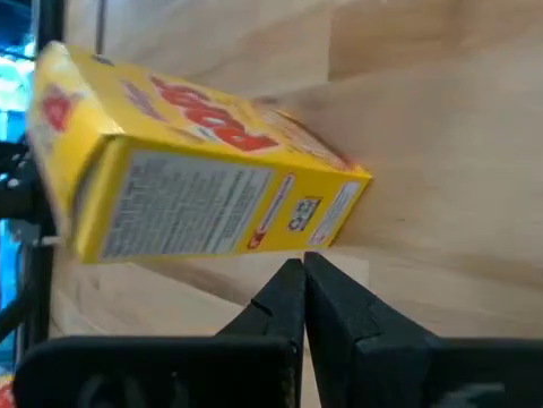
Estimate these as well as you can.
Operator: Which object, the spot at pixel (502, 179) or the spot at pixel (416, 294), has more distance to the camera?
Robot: spot at pixel (416, 294)
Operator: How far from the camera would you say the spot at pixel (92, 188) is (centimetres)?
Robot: 9.6
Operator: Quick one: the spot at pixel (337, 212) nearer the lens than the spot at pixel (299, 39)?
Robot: Yes.
